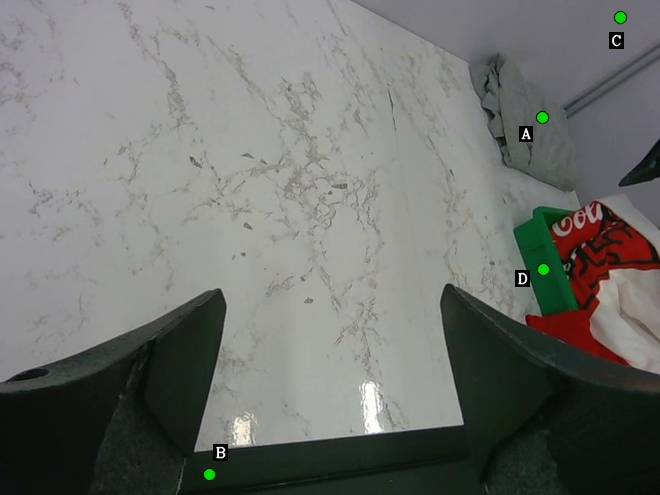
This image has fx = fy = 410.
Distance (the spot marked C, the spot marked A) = 8.6 in
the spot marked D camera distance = 25.4 in
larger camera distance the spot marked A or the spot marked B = the spot marked A
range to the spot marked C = 30.9 in
